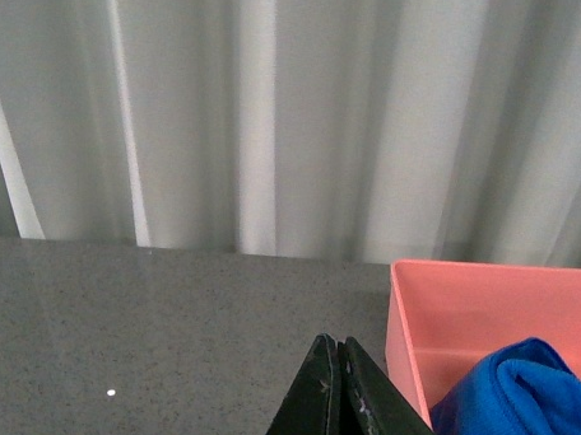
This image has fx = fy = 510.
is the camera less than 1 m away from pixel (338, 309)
Yep.

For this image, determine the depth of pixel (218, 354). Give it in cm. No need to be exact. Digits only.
50

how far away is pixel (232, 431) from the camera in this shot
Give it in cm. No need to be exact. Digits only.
42

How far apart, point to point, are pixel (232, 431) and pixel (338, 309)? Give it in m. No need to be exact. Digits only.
0.20

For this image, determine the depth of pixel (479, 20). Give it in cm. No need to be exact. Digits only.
51

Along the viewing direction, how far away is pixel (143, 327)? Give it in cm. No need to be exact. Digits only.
54

